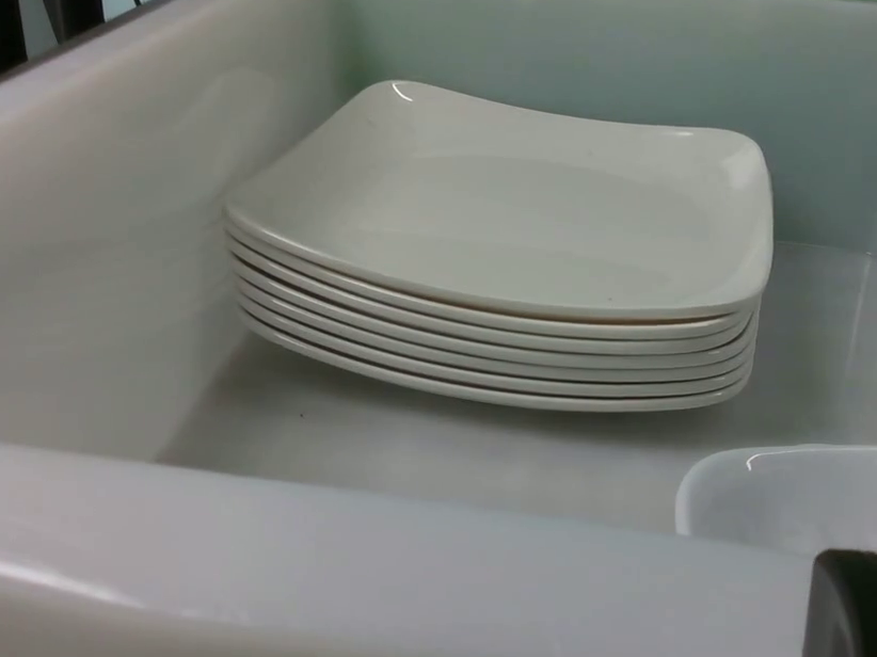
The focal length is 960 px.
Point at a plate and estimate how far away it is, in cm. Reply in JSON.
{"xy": [494, 207], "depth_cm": 53.6}
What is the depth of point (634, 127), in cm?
57.8
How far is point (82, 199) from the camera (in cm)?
33.0
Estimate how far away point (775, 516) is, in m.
0.31
